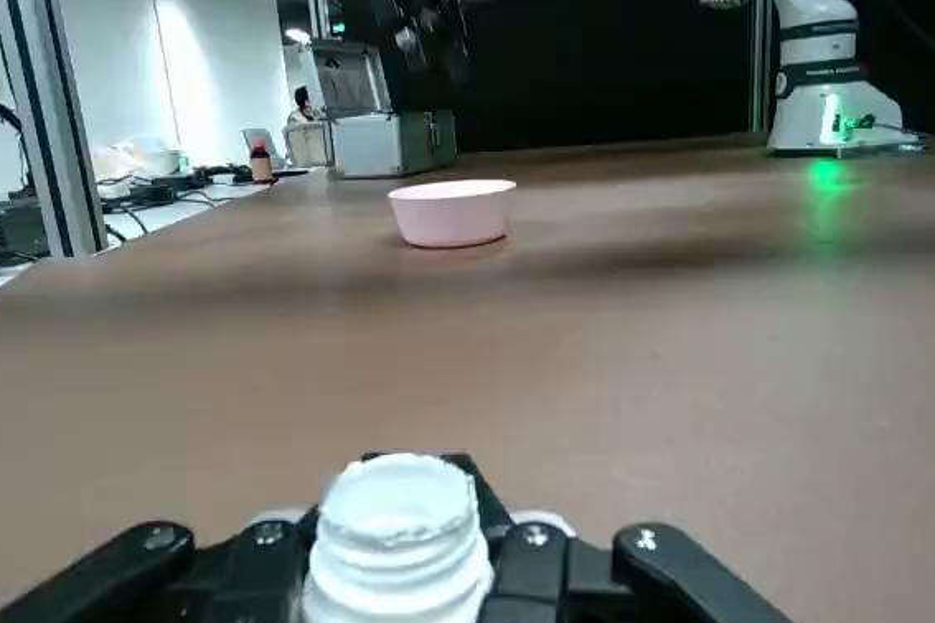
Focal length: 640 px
Tell me the gap between the fingertips and the white bottle at (x=398, y=561). Roughly is fine.
Answer: 6 centimeters
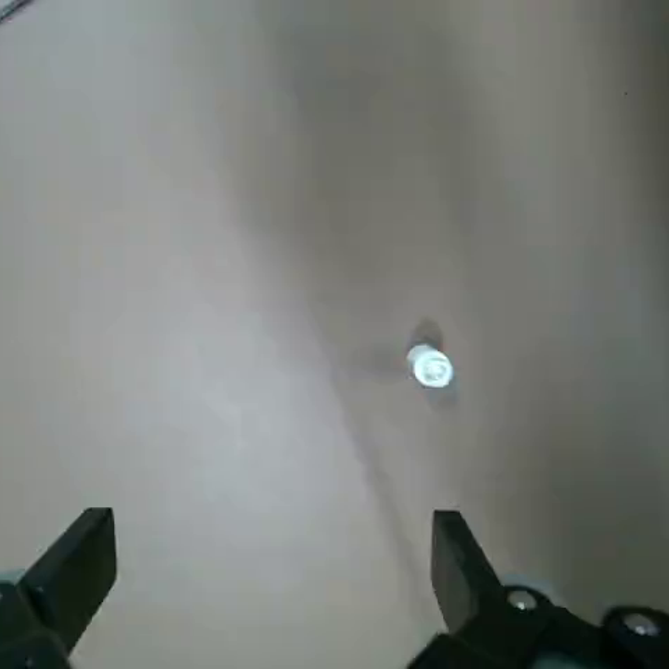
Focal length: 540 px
Tell me the gap between the fingertips and the tiny white container at (x=431, y=368). Roughly is fine.
Answer: 36 centimeters
